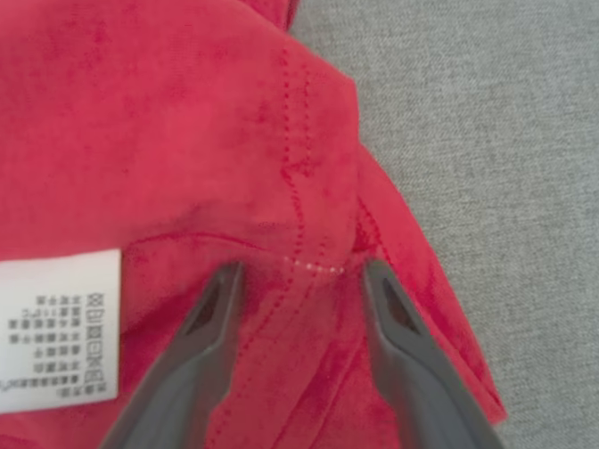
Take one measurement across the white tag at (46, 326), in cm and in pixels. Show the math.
Physical size ≈ 3.3 cm
Edges: (45, 409), (47, 259)
Apparent size = sqrt((47 - 45)^2 + (409 - 259)^2) = 150 px
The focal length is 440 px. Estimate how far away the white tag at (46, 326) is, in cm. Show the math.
Distance = focal length * physical size / apparent size = 440 * 3.3 / 150 = 9.7 cm
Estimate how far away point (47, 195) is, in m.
0.095
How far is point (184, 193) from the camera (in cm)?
9.8
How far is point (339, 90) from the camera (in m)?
0.111
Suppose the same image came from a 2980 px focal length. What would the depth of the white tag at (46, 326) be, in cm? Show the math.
Distance = focal length * physical size / apparent size = 2980 * 3.3 / 150 = 65.6 cm
